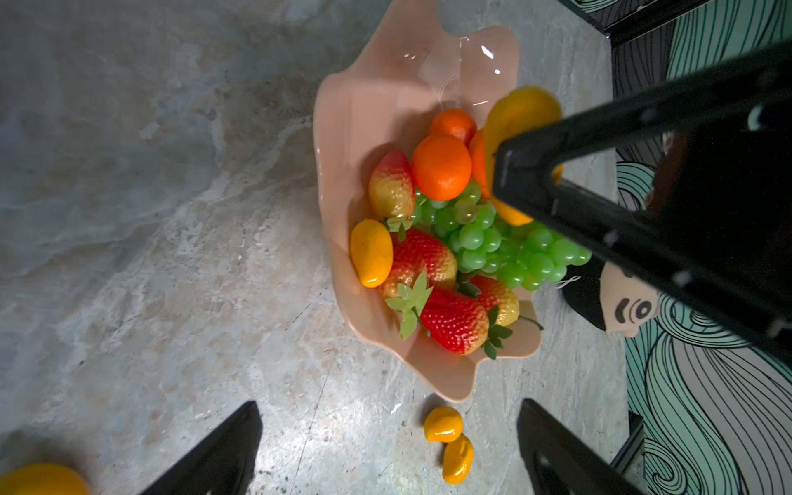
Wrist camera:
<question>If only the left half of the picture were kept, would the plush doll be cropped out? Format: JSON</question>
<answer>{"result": "yes"}</answer>
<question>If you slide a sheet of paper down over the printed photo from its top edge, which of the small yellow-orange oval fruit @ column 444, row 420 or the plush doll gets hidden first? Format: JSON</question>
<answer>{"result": "the plush doll"}</answer>
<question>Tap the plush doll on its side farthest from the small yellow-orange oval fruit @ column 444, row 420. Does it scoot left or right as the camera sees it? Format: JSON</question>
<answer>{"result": "left"}</answer>
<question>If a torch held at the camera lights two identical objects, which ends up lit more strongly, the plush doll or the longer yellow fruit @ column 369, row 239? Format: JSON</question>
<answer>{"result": "the longer yellow fruit"}</answer>
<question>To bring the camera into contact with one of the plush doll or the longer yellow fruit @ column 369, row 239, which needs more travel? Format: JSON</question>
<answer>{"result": "the plush doll"}</answer>
